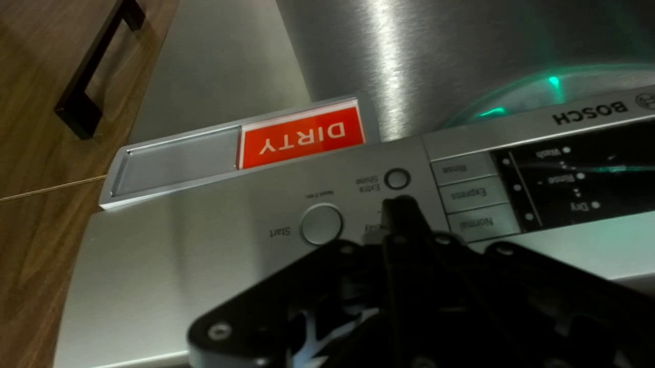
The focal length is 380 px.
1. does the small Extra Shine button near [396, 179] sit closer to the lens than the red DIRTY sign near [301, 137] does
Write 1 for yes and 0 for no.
1
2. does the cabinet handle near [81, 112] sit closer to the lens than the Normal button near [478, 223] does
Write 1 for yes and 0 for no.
0
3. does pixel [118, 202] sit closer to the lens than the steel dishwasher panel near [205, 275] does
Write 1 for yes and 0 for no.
0
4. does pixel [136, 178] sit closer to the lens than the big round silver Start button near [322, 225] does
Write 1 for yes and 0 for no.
0
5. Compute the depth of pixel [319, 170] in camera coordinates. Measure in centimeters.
20.5 cm
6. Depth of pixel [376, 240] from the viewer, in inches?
6.9 in
